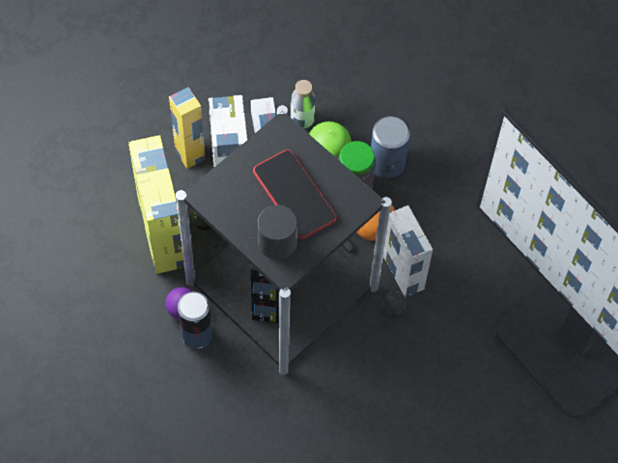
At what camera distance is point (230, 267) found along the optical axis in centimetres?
272.2

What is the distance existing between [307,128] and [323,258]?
1.732 ft

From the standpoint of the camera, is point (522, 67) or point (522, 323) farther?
point (522, 67)

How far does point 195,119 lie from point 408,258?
449 millimetres

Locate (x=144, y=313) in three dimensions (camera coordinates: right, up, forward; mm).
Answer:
(-289, -143, 2696)

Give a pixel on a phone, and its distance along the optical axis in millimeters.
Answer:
[294,192], 2422 millimeters

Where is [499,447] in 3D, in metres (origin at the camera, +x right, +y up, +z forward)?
(0.323, -0.366, 2.602)

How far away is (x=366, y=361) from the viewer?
266.5 centimetres

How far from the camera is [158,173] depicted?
2578 mm

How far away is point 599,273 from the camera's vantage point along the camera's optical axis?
2398 millimetres

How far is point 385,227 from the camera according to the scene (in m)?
2.49

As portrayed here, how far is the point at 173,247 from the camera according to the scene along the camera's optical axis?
265.2 centimetres

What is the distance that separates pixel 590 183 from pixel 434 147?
295 millimetres

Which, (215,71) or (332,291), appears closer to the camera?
(332,291)

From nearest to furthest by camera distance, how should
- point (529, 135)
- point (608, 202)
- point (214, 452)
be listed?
1. point (529, 135)
2. point (214, 452)
3. point (608, 202)

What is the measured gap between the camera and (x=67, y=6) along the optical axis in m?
2.98

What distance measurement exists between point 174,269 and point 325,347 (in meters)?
0.31

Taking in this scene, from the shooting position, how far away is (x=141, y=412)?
2.62 metres

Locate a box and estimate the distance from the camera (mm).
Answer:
(187,127), 2697 mm
